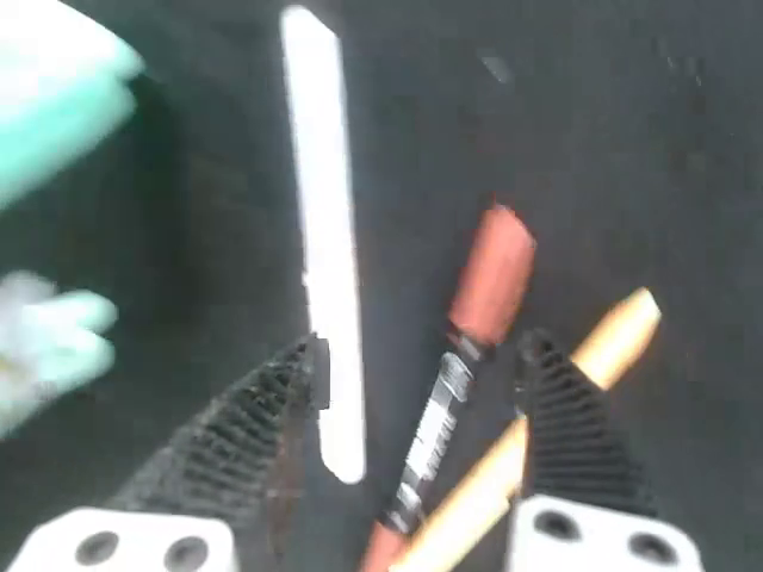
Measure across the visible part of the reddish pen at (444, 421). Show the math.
Actual size ~ 12.6 cm
Endpoints: (400, 547), (516, 217)
Apparent size = sqrt((516 - 400)**2 + (547 - 217)**2) = 350 px
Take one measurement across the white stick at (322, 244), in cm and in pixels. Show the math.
Actual size ~ 1.8 cm
Endpoints: (302, 246), (355, 242)
Apparent size = sqrt((355 - 302)**2 + (246 - 242)**2) = 53 px
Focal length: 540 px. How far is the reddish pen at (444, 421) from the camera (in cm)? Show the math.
Depth = focal length * actual size / apparent size = 540 * 12.6 / 350 = 19.4 cm
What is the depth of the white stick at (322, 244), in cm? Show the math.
Depth = focal length * actual size / apparent size = 540 * 1.8 / 53 = 18.3 cm
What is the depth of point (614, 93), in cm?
18.4
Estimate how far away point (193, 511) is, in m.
0.08
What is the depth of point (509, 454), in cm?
19.6
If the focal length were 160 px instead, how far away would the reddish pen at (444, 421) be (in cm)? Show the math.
Depth = focal length * actual size / apparent size = 160 * 12.6 / 350 = 5.8 cm
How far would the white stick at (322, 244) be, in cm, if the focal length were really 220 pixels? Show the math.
Depth = focal length * actual size / apparent size = 220 * 1.8 / 53 = 7.5 cm
